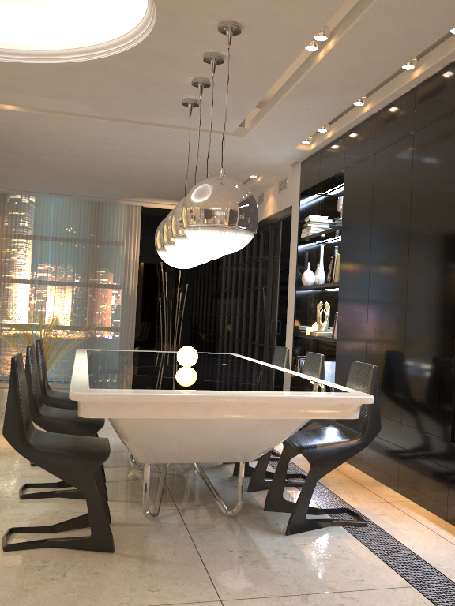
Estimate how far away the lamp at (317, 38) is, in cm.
402.9
